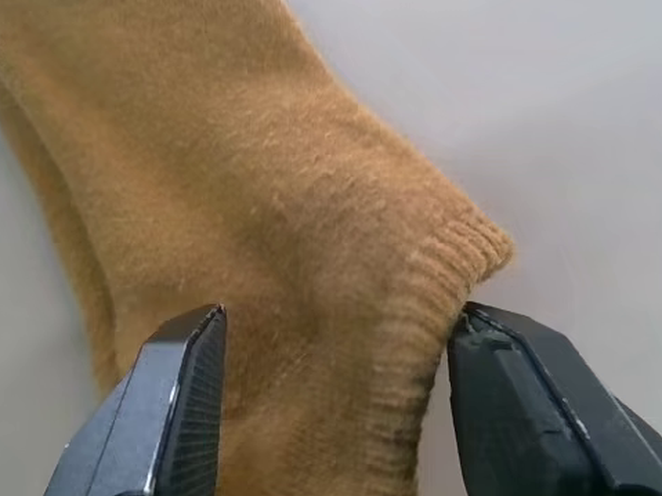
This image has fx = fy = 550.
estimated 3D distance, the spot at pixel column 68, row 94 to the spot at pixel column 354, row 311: 10.2 centimeters
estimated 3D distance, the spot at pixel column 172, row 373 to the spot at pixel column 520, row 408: 4.5 centimeters
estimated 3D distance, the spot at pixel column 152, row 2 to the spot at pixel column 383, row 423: 12.1 centimeters
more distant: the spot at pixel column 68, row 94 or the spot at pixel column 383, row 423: the spot at pixel column 68, row 94
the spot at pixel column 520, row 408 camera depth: 6.8 centimeters
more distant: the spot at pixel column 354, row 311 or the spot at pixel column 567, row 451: the spot at pixel column 354, row 311
